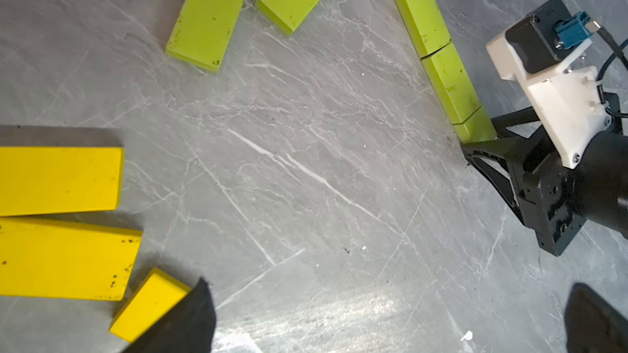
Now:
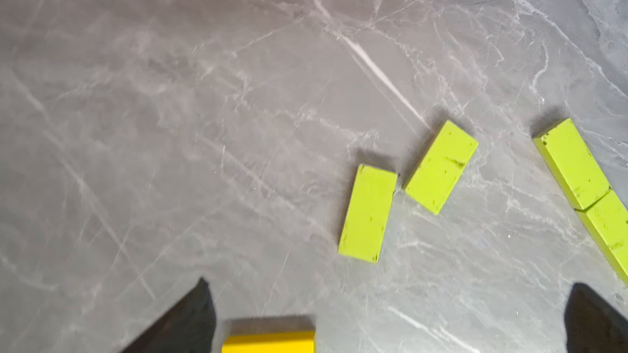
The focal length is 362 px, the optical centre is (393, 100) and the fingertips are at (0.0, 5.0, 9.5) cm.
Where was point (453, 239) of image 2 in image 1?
[307, 68]
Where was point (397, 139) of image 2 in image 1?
out of view
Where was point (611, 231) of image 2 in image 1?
[448, 75]
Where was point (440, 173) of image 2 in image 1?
out of view
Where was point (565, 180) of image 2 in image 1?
[416, 27]
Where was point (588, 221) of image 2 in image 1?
[431, 67]
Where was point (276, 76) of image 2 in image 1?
out of view
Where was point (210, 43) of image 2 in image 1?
out of view
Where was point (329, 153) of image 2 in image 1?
out of view
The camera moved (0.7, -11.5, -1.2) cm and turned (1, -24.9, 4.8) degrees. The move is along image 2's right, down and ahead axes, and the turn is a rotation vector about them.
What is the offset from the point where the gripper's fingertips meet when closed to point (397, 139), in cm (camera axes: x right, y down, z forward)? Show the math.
Same point in image 1: out of view, so can't triangulate
Depth ≈ 28.2 cm
Right of the camera = (x − centre x) × depth ÷ focal length = (397 − 393) × 28.2 ÷ 362 = 0.3 cm
Down from the camera = (y − centre y) × depth ÷ focal length = (139 − 100) × 28.2 ÷ 362 = 3.0 cm
From the fingertips = (right, down, depth) − fingertips = (0.3, 3.0, 28.2) − (0.0, 5.0, 9.5) = (0.3, -2.0, 18.7) cm
Would the fingertips close on that exact spot? no
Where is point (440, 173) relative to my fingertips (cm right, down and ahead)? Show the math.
Same point in image 1: out of view, so can't triangulate
Depth ≈ 26.7 cm
Right of the camera ≈ 3.5 cm
Down from the camera ≈ 5.0 cm
From the fingertips = (right, down, depth) − fingertips = (3.5, 5.0, 26.7) − (0.0, 5.0, 9.5) = (3.5, 0.0, 17.2) cm
Would the fingertips close on that exact spot? no
